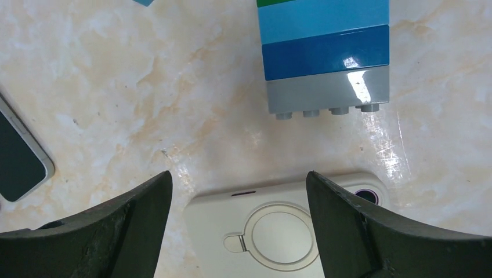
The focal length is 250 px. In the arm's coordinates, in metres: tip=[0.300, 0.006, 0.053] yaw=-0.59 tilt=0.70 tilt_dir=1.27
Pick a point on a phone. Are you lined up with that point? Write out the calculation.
Phone: pixel (26, 163)
Going straight down, the gripper lands at: (252, 158)
Error right in the image ≈ -0.207 m
Error up in the image ≈ -0.017 m
Image right, in the arm's axes = (cos(yaw), sin(yaw)) = (cos(-0.59), sin(-0.59)) = (0.831, -0.556)
Image up, in the arm's axes = (-sin(yaw), cos(yaw)) = (0.556, 0.831)
Move = error right * image right + error up * image up = -0.207 * (0.831, -0.556) + (-0.017) * (0.556, 0.831) = (-0.181, 0.101) m
Target = tip + move = (0.300, 0.006) + (-0.181, 0.101) = (0.119, 0.107) m
Distance to move = sqrt((-0.181)^2 + 0.101^2) = 0.207 m
Lined up (within 0.02 m)? 0.207 >= 0.02, so no
